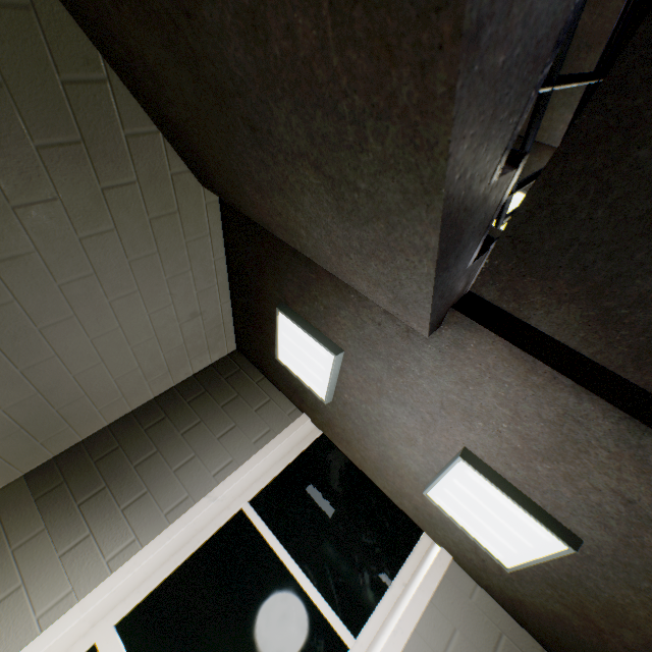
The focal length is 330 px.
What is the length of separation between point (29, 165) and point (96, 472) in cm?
182

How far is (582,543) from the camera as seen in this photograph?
1.27m

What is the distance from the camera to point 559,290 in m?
1.06

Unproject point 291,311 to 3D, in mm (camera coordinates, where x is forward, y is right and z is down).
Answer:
(1958, -205, -89)

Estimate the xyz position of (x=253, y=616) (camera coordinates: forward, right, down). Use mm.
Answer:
(1868, -417, 1667)

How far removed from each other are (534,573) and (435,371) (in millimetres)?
1123

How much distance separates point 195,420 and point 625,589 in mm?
2451

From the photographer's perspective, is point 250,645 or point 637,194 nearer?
point 637,194

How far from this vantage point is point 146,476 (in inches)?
84.2

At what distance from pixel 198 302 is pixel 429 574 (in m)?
2.27

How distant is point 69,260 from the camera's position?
5.14 ft

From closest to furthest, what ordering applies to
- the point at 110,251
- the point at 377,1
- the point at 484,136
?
the point at 377,1, the point at 484,136, the point at 110,251

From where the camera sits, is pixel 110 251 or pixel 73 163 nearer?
pixel 73 163

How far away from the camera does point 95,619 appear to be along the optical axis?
173 centimetres

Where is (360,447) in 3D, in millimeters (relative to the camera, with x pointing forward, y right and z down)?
(2186, 229, 816)

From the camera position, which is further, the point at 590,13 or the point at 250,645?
the point at 590,13

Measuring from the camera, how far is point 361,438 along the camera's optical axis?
6.95ft

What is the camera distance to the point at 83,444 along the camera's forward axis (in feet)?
7.31

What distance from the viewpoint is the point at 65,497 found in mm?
2002

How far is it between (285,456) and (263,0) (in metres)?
2.51

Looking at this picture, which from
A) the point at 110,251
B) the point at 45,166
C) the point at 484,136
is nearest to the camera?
the point at 484,136

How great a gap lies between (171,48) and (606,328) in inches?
57.4

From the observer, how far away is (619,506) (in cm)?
109
